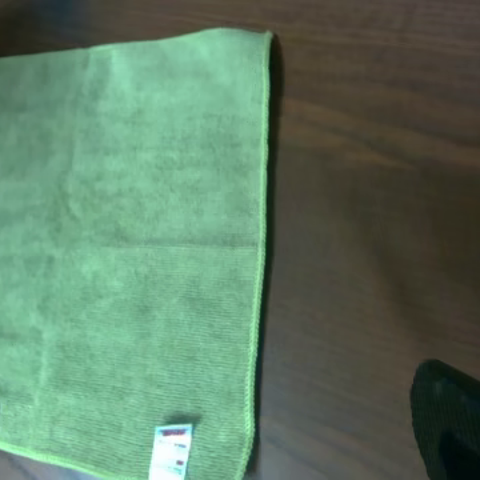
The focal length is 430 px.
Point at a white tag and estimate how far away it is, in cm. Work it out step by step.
Pixel: (171, 442)
Endpoints: (153, 449), (188, 454)
Apparent size = √((188 − 153)² + (454 − 449)²) = 35 px
Actual size ≈ 2.1 cm
Depth = focal length × actual size ÷ apparent size = 430 × 2.1 ÷ 35 = 25.8 cm
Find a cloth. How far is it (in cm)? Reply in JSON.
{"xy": [74, 275], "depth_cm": 30.1}
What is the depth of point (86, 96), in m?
0.337
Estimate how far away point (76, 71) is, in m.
0.347
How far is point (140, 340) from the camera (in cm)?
27.5
